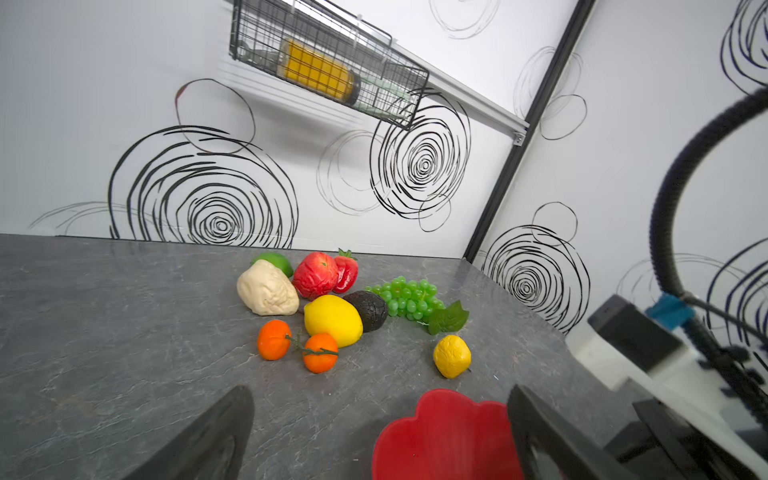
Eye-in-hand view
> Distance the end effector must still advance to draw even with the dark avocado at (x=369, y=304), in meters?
0.268 m
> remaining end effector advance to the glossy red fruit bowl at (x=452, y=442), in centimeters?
10.6 cm
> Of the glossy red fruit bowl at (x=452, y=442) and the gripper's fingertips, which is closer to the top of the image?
the gripper's fingertips
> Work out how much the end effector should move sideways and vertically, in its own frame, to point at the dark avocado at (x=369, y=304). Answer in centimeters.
left 1.5 cm, down 17.4 cm
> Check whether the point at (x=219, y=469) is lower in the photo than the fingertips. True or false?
true
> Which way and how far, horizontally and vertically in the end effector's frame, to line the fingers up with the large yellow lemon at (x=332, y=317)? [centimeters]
left 6.3 cm, down 15.7 cm
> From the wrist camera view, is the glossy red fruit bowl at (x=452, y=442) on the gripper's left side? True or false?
false
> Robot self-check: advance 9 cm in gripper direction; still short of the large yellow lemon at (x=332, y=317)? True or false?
true
